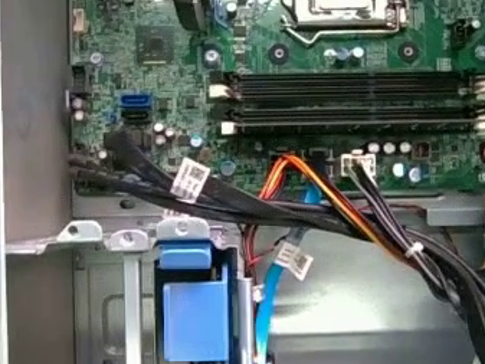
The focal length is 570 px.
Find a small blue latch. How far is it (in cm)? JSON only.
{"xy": [195, 307], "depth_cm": 18.9}
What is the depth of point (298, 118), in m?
0.317
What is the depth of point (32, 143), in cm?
26.2
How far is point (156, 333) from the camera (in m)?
0.193
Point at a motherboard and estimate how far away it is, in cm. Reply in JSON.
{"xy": [271, 7], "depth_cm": 32.9}
